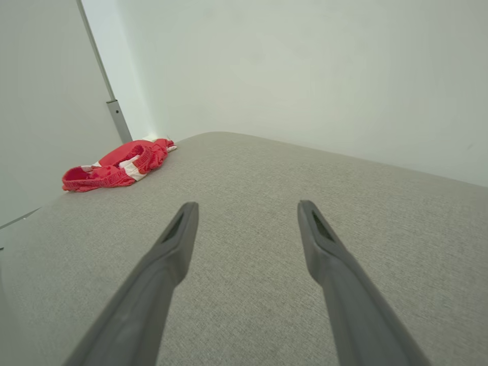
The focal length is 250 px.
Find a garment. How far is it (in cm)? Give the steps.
Pixel: (126, 164)
Edge pixels: (70, 190), (173, 143)
Apparent size = sqrt((173 - 70)**2 + (190 - 143)**2) = 113 px
True size ~ 21.1 cm
Distance = focal length * true size / apparent size = 250 * 21.1 / 113 = 46.7 cm
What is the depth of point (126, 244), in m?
0.30
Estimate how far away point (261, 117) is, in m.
0.71
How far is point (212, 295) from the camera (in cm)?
22.5
